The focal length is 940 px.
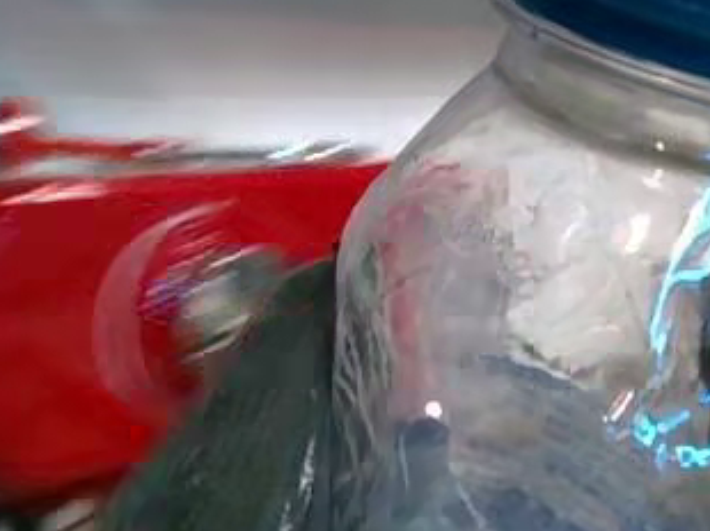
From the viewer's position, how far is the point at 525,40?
0.231ft

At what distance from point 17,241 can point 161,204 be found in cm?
4.4

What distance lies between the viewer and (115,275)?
29.8cm

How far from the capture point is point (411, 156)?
81 mm

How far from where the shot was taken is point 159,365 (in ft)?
0.99

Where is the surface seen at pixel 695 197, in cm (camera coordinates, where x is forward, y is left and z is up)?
(6.7, -2.5, 0.5)

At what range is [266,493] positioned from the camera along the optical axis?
63 millimetres

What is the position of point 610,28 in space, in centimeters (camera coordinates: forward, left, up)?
(6.3, -1.8, 1.7)

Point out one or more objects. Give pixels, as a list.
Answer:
- water bottle [610,346]

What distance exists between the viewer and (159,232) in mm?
305

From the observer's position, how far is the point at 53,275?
0.959ft

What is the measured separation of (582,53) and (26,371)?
25.4cm

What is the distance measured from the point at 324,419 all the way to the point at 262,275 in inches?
9.56

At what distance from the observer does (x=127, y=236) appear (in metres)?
0.30

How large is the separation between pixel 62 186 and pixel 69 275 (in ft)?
0.09
